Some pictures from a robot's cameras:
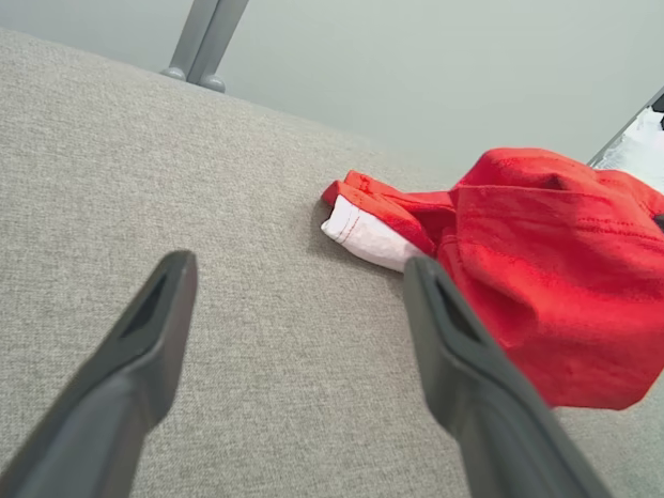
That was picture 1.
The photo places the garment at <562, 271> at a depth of 254 millimetres.
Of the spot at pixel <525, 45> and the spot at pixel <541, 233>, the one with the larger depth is the spot at pixel <525, 45>.
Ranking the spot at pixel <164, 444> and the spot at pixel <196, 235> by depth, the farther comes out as the spot at pixel <196, 235>.
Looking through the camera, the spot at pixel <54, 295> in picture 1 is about 193 millimetres away.
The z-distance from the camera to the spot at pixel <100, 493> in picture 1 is 64 millimetres.
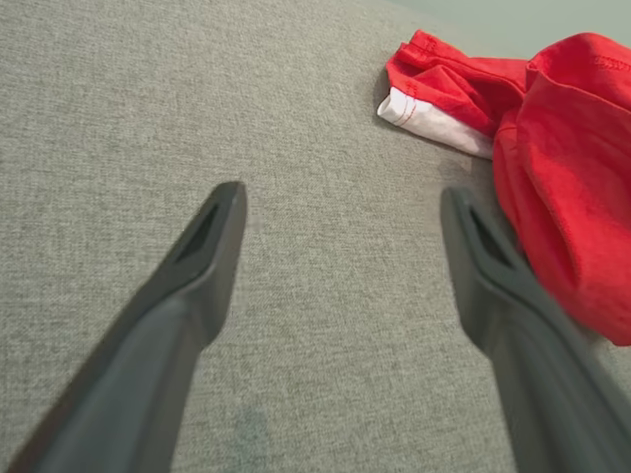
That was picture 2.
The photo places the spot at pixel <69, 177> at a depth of 164 millimetres.
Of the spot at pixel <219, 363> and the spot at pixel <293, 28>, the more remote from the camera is the spot at pixel <293, 28>.
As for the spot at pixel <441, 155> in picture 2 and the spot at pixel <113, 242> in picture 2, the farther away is the spot at pixel <441, 155> in picture 2.
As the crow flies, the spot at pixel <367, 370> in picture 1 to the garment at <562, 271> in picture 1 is 102 millimetres.
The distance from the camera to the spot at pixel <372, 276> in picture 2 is 209 millimetres.
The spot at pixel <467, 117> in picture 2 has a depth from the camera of 288 millimetres.
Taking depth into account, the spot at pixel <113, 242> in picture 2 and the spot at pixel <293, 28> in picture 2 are 189 millimetres apart.
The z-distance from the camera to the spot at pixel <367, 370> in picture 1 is 262 millimetres.
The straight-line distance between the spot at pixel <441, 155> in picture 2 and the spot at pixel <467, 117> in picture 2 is 29 millimetres.
